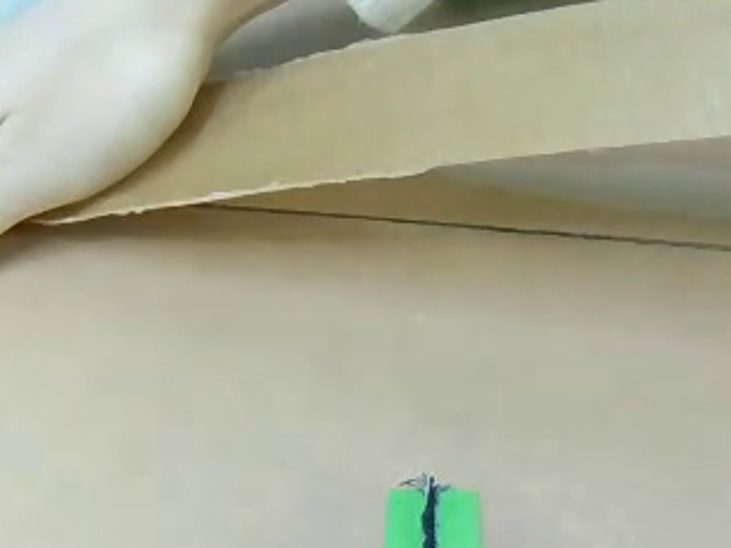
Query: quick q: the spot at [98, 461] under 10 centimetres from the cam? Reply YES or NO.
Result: NO
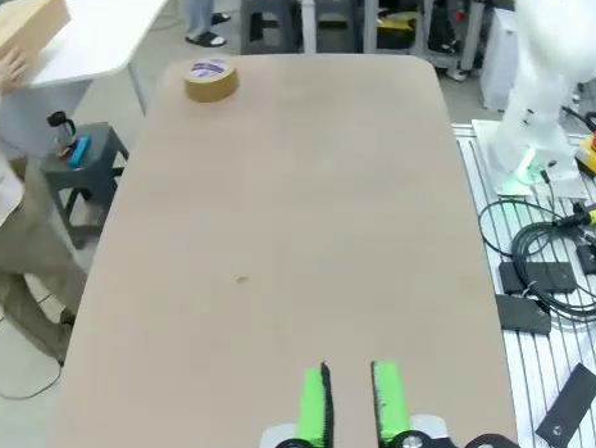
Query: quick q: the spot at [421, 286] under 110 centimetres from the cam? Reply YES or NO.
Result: YES
